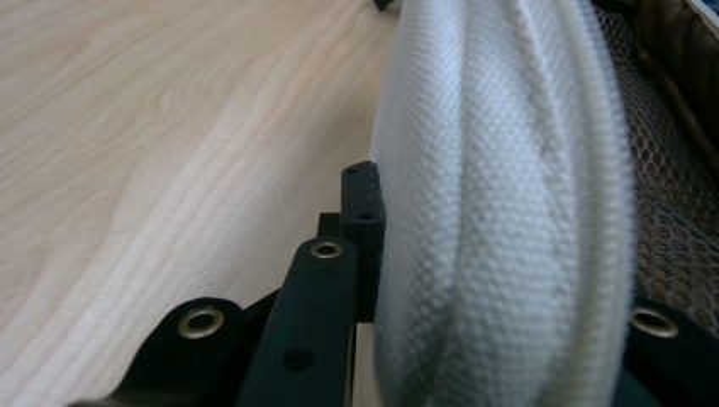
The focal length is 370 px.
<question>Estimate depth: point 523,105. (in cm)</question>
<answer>~6.9cm.</answer>
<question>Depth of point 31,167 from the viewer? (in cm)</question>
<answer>~18.6cm.</answer>
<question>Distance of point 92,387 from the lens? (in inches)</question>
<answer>~5.6in.</answer>
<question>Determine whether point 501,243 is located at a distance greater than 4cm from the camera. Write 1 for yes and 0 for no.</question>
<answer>1</answer>
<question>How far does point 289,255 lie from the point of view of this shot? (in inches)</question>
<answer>~7.4in.</answer>
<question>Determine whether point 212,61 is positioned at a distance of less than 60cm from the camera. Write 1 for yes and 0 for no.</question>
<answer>1</answer>
